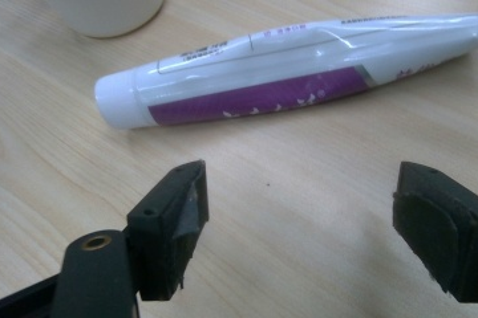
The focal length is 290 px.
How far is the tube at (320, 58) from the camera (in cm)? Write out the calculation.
Physical size ≈ 3.6 cm
Edges: (312, 23), (329, 99)
Size in the image = √((329 − 312)² + (99 − 23)²) = 78 px
Depth = focal length × physical size ÷ size in the image = 290 × 3.6 ÷ 78 = 13.4 cm
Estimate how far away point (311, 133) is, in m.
0.145
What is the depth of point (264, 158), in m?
0.141
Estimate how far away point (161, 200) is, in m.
0.071
